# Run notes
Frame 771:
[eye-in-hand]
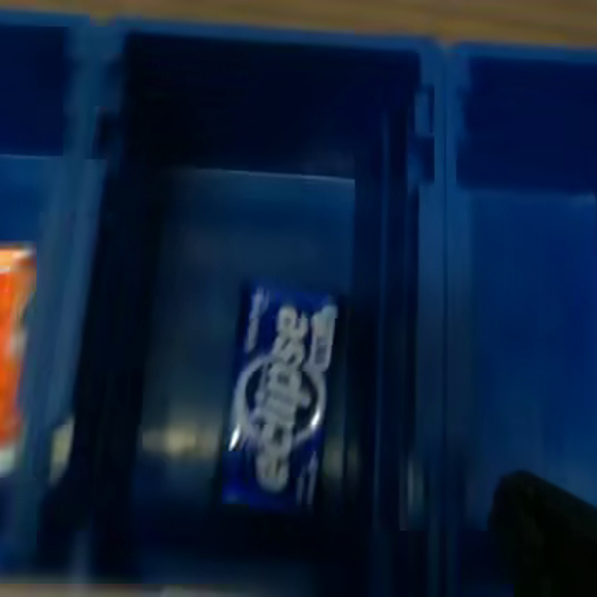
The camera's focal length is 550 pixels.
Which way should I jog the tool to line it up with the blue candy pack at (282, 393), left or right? right
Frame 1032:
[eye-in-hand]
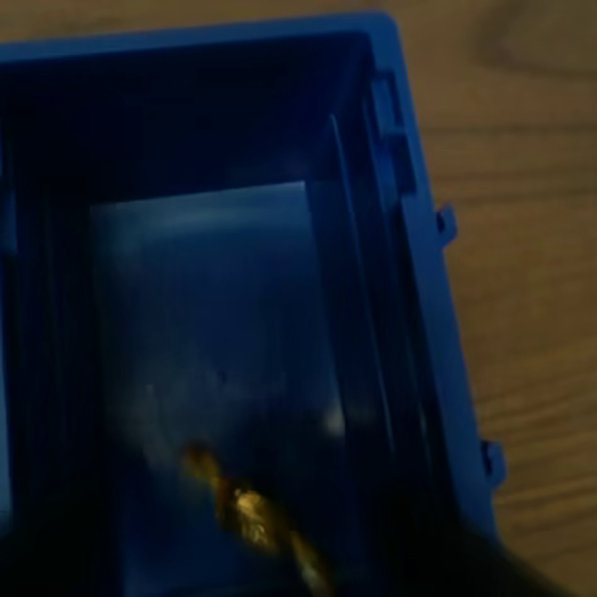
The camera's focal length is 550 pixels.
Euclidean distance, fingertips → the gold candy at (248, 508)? about 8 cm
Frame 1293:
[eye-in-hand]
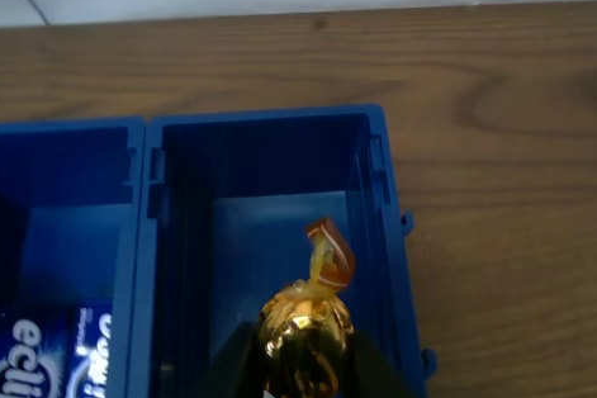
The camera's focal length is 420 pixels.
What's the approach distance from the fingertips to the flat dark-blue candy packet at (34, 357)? about 5 cm
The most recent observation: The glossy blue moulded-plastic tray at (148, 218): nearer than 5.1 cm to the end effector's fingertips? no
